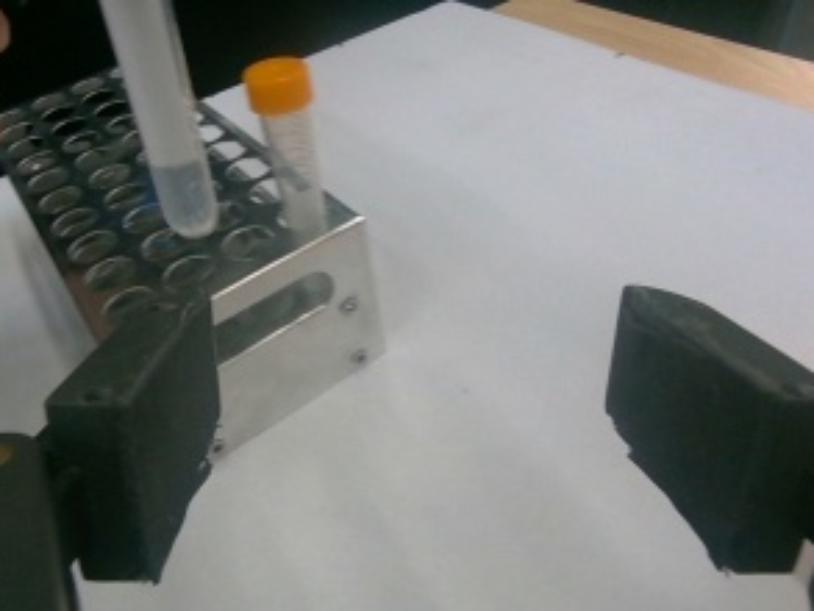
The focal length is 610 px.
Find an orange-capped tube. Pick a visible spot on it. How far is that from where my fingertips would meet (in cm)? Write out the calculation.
Where the fingertips would meet: at (418, 379), depth ≈ 11.2 cm
Orange-capped tube: at (276, 76), depth ≈ 18.4 cm
Ahead = object depth − fingertip depth = 18.4 − 11.2 = 7.2 cm
Right of the fingertips ≈ -3.8 cm
Down from the fingertips ≈ -8.8 cm
Distance = √(ahead² + right² + down²) = √(7.2² + (-3.8)² + (-8.8)²) = 12.0 cm
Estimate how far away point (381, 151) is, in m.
0.39
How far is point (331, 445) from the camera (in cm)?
24.0
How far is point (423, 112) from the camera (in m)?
0.42
